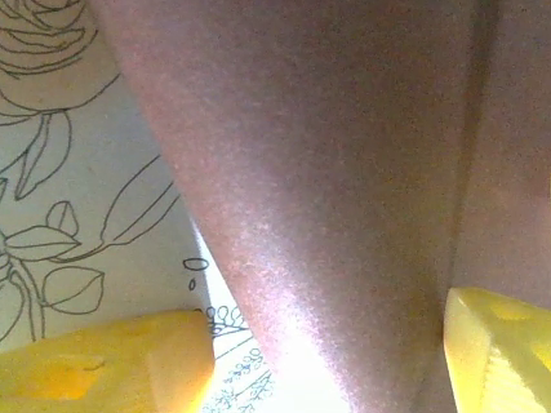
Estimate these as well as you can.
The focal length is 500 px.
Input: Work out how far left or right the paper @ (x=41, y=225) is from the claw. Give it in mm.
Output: Left: 41 millimeters
